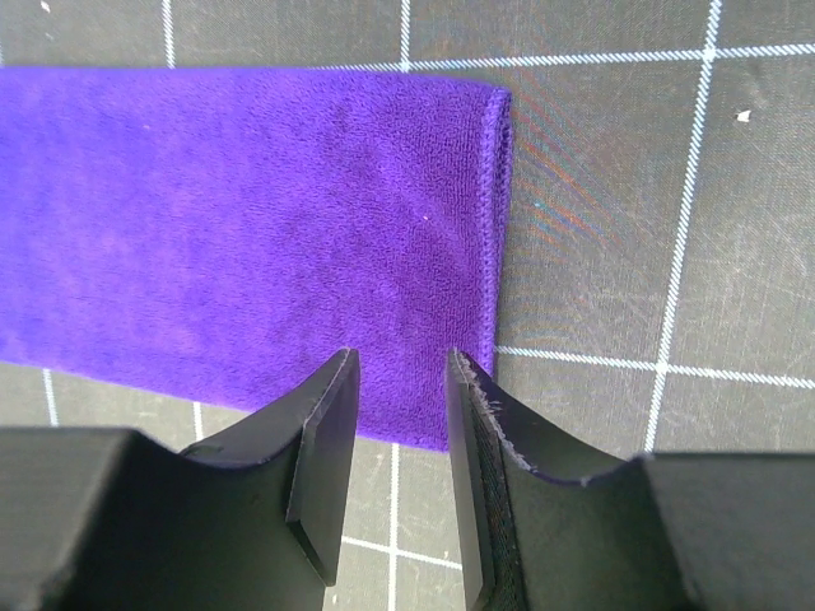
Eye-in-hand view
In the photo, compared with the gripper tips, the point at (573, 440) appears lower.
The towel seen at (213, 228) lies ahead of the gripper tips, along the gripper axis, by 7.9 centimeters.
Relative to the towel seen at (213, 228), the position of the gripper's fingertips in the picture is lower.
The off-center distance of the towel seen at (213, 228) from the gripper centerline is 8.1 centimeters to the left.
